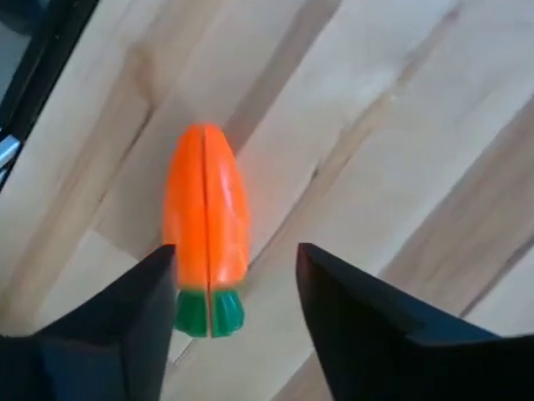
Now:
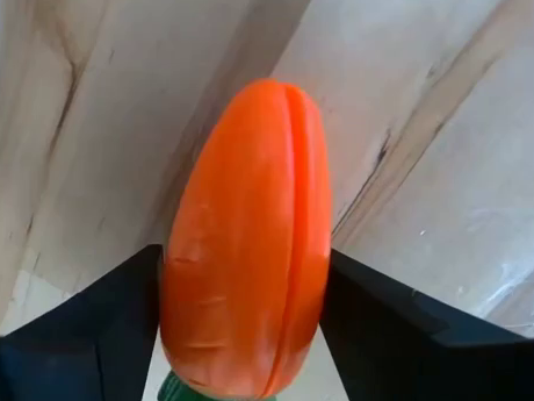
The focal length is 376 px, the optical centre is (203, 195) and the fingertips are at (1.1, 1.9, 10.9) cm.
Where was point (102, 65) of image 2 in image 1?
[167, 106]
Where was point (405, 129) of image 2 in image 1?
[328, 161]
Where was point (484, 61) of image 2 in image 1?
[366, 129]
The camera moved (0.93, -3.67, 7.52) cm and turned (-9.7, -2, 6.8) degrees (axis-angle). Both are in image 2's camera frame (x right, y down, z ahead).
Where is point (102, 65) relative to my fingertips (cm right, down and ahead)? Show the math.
Match in image 1: (167, 106)
Lens distortion: small
Corrected for the turn = (167, 106) rotated by (9.7, 2, -6.8) degrees = (164, 40)
Parallax in x = 164 − 102 = 62 px
Pixels from centre = 164 − 203 = -39 px
Depth = (focal length × move right − pixels from centre × move ahead) ÷ parallax = (376 × 0.93 − (-39) × 7.52) ÷ 62 = (349.68 − (-293.28)) ÷ 62 = 642.96 ÷ 62 = 10.4 cm
Right of the camera = (x − centre x) × depth ÷ focal length = (102 − 203) × 10.4 ÷ 376 = -2.8 cm
Down from the camera = (y − centre y) × depth ÷ focal length = (65 − 195) × 10.4 ÷ 376 = -3.6 cm
Offset = (right, down, depth) − fingertips = (-2.8, -3.6, 10.4) − (1.1, 1.9, 10.9) = (-3.9, -5.5, -0.5) cm
Would closing now pinch that exact spot? no
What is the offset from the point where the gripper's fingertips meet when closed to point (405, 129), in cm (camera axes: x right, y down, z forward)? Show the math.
Match in image 1: (328, 161)
Lens distortion: small
Corrected for the turn = (328, 161) rotated by (9.7, 2, -6.8) degrees = (338, 78)
Parallax in x = 338 − 405 = -67 px
Pixels from centre = 338 − 203 = 135 px
Depth = (focal length × move right − pixels from centre × move ahead) ÷ parallax = (376 × 0.93 − 135 × 7.52) ÷ (-67) = (349.68 − 1015.2) ÷ (-67) = -665.52 ÷ (-67) = 9.9 cm
Right of the camera = (x − centre x) × depth ÷ focal length = (405 − 203) × 9.9 ÷ 376 = 5.3 cm
Down from the camera = (y − centre y) × depth ÷ focal length = (129 − 195) × 9.9 ÷ 376 = -1.7 cm
Offset = (right, down, depth) − fingertips = (5.3, -1.7, 9.9) − (1.1, 1.9, 10.9) = (4.2, -3.6, -1.0) cm
Would closing now pinch that exact spot? no
